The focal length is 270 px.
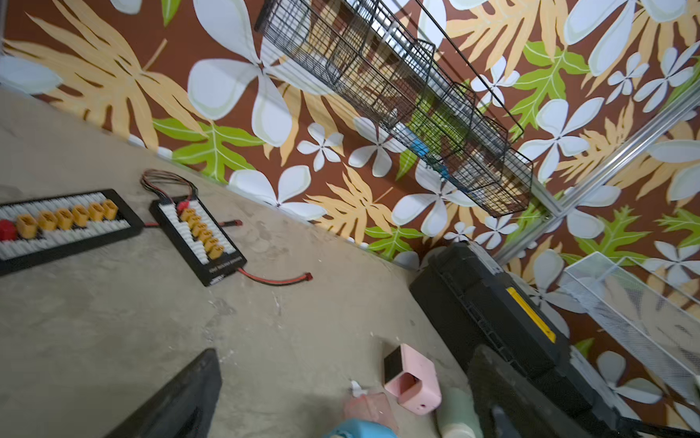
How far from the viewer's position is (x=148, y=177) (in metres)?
0.40

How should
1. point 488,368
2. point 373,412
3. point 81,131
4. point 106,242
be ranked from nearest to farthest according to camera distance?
point 488,368 < point 106,242 < point 373,412 < point 81,131

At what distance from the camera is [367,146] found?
58.3 centimetres

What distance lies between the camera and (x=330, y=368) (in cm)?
39.3

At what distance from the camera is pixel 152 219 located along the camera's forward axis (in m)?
0.37

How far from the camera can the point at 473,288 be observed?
597mm

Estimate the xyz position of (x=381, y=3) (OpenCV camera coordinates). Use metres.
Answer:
(0.048, -0.315, 0.408)

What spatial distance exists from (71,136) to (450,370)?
773 mm

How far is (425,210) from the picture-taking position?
731 mm

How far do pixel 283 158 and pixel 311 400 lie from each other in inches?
16.17

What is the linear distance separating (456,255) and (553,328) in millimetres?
265

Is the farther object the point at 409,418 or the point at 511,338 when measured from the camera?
the point at 511,338

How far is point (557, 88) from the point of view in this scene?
0.59 meters

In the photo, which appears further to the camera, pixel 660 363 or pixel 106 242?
pixel 660 363

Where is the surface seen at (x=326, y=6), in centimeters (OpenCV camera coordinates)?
(-3.8, -31.8, 41.7)

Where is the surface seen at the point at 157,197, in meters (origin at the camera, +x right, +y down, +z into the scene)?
(-0.296, -0.032, 0.406)

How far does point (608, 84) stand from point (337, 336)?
0.80m

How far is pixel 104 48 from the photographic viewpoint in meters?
0.40

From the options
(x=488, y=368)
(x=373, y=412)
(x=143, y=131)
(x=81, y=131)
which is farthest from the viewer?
(x=143, y=131)

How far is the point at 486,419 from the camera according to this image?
3.48 inches

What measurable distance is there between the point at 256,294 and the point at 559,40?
722mm

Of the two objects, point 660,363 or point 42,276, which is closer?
point 42,276

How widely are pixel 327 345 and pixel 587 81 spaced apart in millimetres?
760
